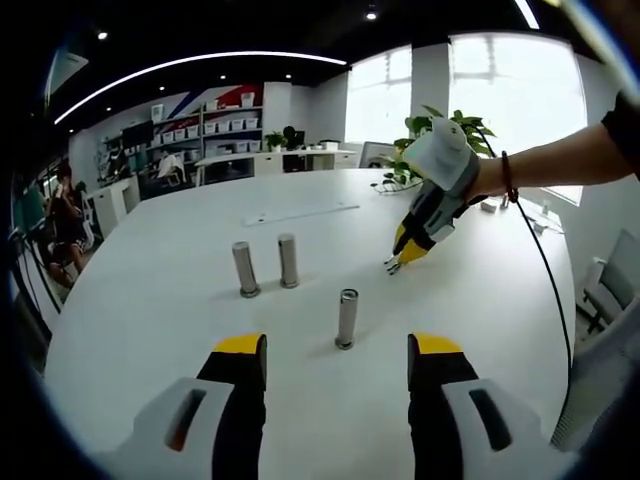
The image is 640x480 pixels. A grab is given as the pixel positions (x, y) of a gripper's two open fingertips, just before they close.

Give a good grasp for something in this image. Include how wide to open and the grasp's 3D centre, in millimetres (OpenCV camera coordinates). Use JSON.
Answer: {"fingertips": [[336, 312], [357, 329]], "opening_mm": 25, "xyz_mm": [12, 65, 169]}

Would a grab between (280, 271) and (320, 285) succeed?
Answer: No

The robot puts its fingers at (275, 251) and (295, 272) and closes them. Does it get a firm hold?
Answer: Yes

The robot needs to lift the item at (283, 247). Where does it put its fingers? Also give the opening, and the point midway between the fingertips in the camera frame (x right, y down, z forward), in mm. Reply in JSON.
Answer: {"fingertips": [[271, 261], [305, 259]], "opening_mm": 41, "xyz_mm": [-52, 20, 247]}

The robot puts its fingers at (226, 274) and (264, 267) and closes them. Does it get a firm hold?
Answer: Yes

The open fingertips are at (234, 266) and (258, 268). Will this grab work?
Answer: Yes

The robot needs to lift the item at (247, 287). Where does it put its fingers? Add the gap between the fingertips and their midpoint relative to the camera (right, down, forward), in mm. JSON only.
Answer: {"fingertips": [[227, 272], [262, 264]], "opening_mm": 42, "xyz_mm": [-100, 29, 228]}

